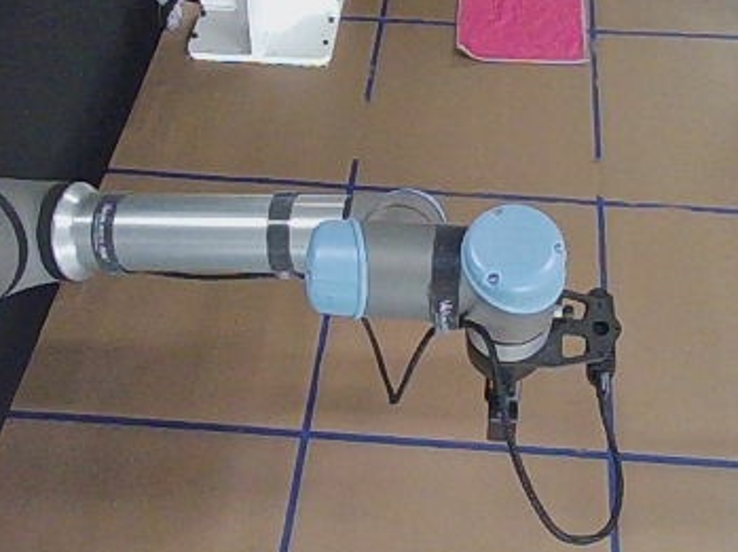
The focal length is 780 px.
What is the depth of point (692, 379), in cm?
106.3
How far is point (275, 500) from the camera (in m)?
0.974
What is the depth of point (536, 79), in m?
1.388
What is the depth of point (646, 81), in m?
1.391
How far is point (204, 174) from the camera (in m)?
1.265
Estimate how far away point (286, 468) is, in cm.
99.5
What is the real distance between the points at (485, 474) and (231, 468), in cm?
32.4
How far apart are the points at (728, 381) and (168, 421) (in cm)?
75.2
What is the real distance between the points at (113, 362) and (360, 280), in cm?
65.9
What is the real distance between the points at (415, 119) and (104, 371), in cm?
62.0
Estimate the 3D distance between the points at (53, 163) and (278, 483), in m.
0.673
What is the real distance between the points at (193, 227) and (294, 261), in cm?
9.7
